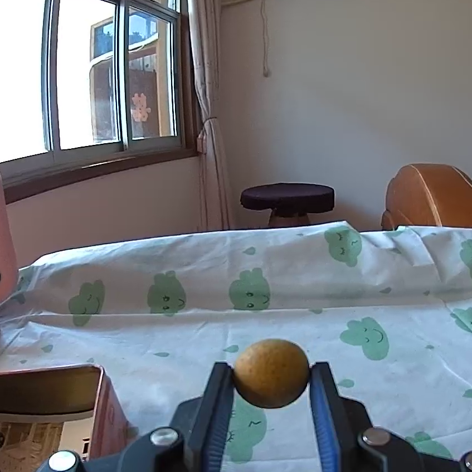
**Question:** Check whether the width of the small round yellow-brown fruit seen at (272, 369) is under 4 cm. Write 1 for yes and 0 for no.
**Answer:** 1

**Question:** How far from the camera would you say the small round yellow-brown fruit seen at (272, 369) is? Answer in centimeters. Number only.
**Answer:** 11.1

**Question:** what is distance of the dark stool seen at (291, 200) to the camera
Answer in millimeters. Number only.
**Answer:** 1962

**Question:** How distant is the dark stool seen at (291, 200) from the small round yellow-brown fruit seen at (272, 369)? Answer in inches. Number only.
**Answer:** 76.0

